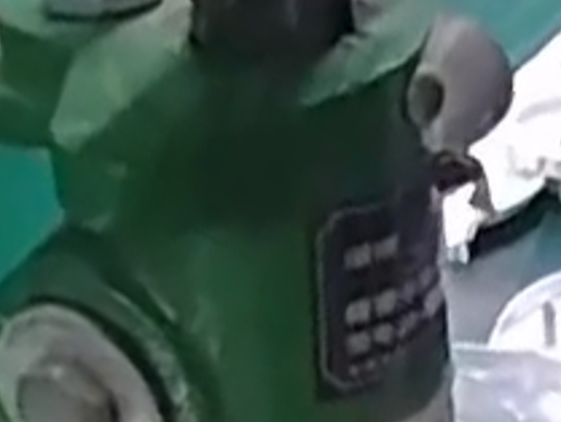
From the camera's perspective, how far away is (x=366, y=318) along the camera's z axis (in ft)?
0.776

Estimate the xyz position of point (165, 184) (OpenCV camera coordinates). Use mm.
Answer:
(-14, -3, 223)

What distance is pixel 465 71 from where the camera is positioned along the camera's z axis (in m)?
0.325

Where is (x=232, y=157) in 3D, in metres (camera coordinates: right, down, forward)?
(-0.006, -0.007, 0.222)

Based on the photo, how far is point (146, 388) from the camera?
0.807 feet

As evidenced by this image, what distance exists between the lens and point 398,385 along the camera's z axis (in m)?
0.244

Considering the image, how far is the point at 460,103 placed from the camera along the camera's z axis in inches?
12.69

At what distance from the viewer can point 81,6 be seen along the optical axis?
243 mm

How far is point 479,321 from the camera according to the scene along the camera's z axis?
0.673 m

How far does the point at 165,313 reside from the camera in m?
0.241

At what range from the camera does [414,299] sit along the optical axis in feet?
0.794
